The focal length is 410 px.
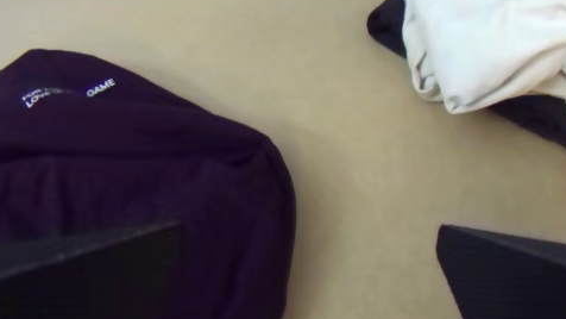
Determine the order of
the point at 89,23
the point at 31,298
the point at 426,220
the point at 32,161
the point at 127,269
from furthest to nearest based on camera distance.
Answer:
the point at 89,23
the point at 426,220
the point at 32,161
the point at 127,269
the point at 31,298

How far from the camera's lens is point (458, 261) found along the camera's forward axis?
9.4cm

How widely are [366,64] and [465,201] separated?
0.16m

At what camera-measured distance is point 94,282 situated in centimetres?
6.9

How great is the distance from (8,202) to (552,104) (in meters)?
0.43

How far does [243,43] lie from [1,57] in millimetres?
317

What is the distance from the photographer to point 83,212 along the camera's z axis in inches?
10.09

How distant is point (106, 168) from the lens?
0.26 m

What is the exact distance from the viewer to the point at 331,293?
0.27m

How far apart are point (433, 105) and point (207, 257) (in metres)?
0.23

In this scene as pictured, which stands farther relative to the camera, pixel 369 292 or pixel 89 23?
pixel 89 23

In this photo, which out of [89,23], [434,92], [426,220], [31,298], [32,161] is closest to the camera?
[31,298]

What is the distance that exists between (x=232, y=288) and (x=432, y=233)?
0.15 m

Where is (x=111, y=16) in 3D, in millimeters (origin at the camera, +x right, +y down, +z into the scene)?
(-205, -164, 430)

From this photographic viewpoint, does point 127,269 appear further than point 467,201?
No

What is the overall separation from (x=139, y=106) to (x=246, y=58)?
13.6 centimetres

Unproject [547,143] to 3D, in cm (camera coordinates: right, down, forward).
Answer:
(23.9, -1.1, 31.5)

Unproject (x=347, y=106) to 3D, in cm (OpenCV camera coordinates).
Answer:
(5.6, -4.6, 34.7)

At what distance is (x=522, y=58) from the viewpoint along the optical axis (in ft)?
0.76

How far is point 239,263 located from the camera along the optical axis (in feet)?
0.81

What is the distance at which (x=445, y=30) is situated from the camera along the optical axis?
273 mm

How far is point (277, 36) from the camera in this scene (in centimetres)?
39.5
